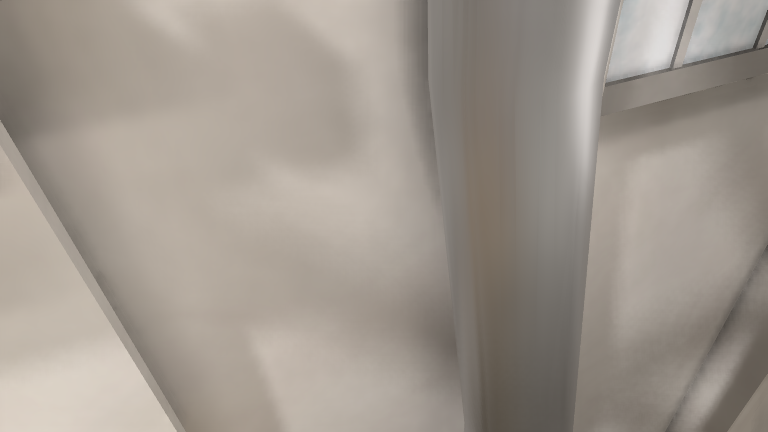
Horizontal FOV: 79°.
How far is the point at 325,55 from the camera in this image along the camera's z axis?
513 mm

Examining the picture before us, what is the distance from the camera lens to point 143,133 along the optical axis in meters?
0.49

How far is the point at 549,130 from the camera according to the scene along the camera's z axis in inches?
17.17

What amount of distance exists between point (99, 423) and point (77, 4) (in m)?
0.48

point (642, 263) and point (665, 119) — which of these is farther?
point (642, 263)

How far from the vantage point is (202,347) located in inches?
26.51

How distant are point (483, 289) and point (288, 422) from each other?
0.50 meters

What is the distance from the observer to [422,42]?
1.795 ft

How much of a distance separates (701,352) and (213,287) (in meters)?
1.48

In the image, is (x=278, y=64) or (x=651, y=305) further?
(x=651, y=305)

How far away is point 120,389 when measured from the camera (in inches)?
22.19

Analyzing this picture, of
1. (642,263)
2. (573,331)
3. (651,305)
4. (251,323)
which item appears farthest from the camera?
(651,305)

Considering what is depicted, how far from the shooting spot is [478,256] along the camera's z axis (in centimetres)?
53.7

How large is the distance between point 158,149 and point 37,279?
0.560 ft

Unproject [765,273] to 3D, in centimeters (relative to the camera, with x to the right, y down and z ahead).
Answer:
(99.4, 15.0, 121.0)

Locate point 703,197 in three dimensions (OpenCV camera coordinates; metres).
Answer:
(0.657, -0.038, 0.954)

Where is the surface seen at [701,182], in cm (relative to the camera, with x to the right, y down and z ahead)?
(63.1, -6.7, 92.2)

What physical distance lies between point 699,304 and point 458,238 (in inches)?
40.38

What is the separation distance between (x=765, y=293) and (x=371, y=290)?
3.731 ft

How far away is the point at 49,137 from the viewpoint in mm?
457

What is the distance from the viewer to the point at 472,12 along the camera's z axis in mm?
396

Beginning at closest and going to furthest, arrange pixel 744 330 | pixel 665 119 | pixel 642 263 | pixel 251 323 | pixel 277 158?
pixel 277 158
pixel 251 323
pixel 665 119
pixel 642 263
pixel 744 330

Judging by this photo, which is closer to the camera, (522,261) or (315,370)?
(522,261)
